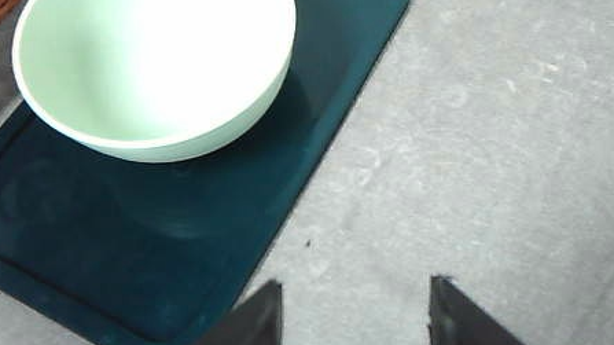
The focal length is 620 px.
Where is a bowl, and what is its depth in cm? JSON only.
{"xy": [154, 41], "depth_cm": 35.1}
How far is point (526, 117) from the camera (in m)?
0.342
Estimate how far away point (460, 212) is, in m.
0.318
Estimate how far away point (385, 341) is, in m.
0.290
